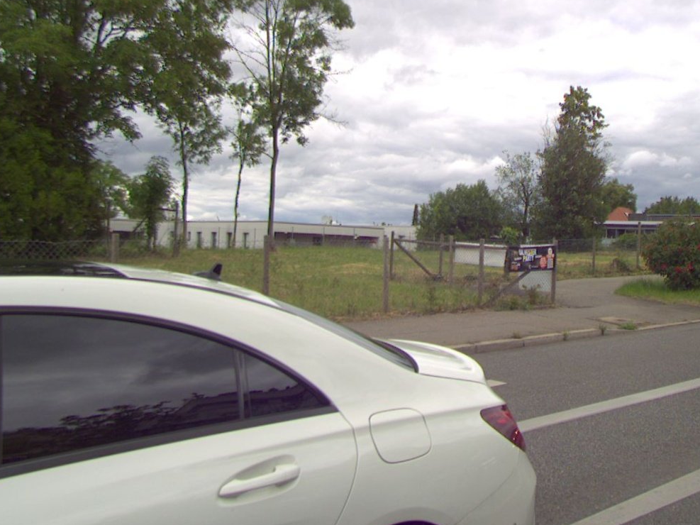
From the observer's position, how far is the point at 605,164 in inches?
2220

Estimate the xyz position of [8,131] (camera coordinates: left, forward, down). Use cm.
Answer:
(1064, 2312, -398)

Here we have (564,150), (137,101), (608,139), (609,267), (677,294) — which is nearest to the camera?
(677,294)

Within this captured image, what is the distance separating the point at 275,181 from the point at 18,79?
38.4 ft

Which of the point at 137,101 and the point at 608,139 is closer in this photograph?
the point at 137,101

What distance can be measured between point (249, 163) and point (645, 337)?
1313 inches

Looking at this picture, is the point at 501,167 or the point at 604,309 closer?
the point at 604,309

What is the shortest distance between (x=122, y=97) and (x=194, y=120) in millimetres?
9800

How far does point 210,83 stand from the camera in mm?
29020

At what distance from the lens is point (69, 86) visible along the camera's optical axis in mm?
25283

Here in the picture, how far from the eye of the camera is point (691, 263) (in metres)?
16.5

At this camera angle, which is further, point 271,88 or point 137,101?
point 271,88

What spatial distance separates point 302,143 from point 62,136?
10543 mm

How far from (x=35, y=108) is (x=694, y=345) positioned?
23.2 metres

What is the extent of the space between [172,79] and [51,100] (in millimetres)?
4767

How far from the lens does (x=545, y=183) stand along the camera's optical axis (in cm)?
5893

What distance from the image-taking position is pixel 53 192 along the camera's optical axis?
2314 centimetres

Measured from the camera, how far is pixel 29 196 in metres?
24.0

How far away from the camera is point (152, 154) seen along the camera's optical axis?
28.1 m

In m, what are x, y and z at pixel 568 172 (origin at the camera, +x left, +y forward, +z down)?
(-18.13, 56.61, -7.20)

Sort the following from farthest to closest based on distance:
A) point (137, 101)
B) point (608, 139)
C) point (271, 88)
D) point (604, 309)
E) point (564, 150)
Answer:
point (608, 139) → point (564, 150) → point (271, 88) → point (137, 101) → point (604, 309)

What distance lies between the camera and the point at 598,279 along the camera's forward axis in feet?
71.1

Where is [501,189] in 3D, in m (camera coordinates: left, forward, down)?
(-13.47, 60.97, -6.16)
